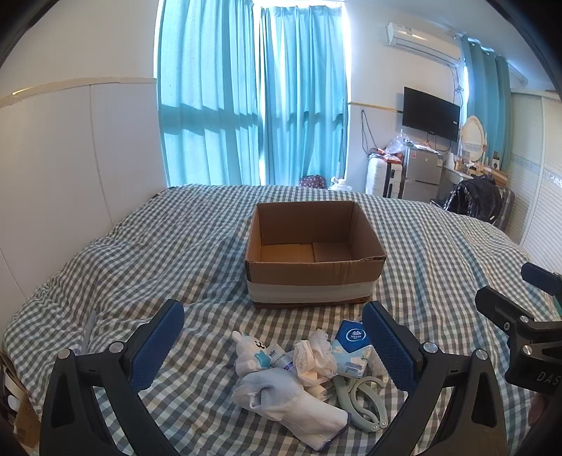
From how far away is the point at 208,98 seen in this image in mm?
1084

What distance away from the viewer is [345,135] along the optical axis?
202.2 centimetres

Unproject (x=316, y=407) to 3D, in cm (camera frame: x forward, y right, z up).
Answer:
(16.9, 4.5, -17.0)

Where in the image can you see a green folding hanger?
[361, 400]

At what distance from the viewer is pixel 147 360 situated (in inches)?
2.52

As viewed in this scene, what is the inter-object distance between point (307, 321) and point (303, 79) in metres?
2.415

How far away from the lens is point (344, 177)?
223.9 cm

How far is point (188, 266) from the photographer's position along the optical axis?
43.5 centimetres

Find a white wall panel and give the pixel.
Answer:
(70,175)

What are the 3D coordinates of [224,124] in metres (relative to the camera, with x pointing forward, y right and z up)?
(1.335, -0.337, 0.813)

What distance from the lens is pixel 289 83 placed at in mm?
1879

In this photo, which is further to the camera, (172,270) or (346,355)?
(172,270)

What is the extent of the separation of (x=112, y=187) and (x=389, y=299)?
826 millimetres

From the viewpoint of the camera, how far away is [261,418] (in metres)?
0.193

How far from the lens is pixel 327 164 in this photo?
2.307 m

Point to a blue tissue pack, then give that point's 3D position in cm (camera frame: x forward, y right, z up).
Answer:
[353, 345], at (23.8, 10.2, -13.3)

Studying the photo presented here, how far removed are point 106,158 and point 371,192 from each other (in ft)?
6.467

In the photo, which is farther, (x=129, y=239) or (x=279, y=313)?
(x=129, y=239)

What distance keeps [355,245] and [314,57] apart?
7.696 ft

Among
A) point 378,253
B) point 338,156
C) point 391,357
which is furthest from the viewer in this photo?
point 338,156

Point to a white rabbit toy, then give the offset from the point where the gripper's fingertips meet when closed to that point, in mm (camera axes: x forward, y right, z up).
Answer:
[249, 350], offset (127, -30, -111)

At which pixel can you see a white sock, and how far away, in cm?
[291,407], 16.7 cm

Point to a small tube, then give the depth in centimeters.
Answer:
(281, 359), 27.1 centimeters
